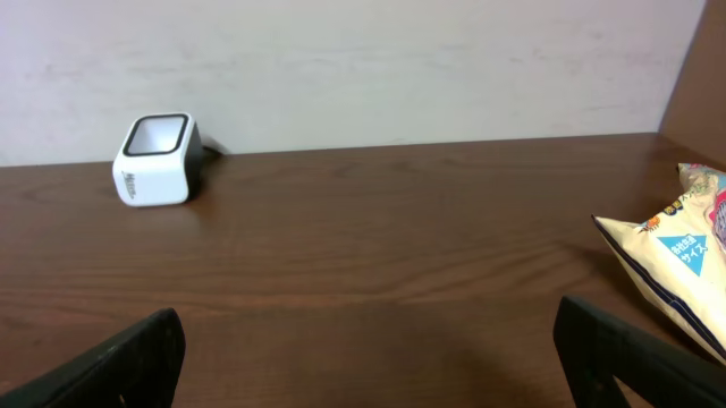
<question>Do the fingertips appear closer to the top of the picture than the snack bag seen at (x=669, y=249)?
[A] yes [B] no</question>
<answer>B</answer>
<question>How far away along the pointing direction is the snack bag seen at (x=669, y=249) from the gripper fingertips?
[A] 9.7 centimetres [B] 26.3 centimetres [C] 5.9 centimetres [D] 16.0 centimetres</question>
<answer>D</answer>
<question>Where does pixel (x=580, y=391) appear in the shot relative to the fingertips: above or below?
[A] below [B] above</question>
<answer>A</answer>
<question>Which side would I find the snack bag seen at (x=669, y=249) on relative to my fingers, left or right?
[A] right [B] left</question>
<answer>A</answer>
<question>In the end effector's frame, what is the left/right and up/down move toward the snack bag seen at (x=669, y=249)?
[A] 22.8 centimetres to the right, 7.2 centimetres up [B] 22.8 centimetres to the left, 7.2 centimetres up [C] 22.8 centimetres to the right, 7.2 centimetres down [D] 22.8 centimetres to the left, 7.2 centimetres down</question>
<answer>C</answer>
